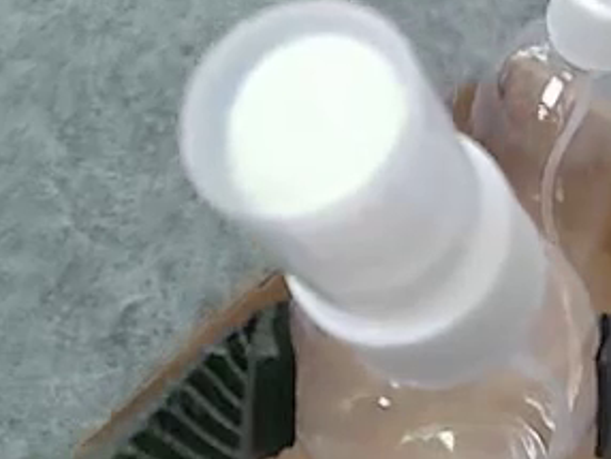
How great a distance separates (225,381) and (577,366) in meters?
0.042

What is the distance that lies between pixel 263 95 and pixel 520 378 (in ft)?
0.200

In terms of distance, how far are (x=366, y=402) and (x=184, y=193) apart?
0.183 m

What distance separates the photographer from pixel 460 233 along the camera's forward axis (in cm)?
7.8

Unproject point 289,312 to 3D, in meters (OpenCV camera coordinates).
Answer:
(-0.002, 0.010, 0.120)

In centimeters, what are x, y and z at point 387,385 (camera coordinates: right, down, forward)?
(0.9, 1.8, 11.2)

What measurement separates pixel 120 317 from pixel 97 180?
0.044m

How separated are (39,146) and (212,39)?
0.210 ft

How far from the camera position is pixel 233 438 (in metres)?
0.098

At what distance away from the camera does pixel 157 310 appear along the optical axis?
0.886 ft

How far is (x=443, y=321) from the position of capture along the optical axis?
8.6 cm

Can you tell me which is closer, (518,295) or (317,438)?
(518,295)

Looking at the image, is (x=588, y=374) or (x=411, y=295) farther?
(x=588, y=374)

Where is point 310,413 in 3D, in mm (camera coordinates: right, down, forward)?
(1, 22, 119)

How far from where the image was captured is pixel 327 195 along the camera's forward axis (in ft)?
0.209

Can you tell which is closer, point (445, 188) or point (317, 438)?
point (445, 188)

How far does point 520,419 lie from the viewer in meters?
0.115

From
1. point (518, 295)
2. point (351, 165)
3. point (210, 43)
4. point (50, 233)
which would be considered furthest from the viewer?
point (210, 43)

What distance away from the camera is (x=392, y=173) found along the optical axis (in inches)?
2.53

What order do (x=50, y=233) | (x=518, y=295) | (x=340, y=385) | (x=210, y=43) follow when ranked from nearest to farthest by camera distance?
(x=518, y=295)
(x=340, y=385)
(x=50, y=233)
(x=210, y=43)

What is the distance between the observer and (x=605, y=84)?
184 mm

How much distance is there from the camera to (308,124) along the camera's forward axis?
64mm
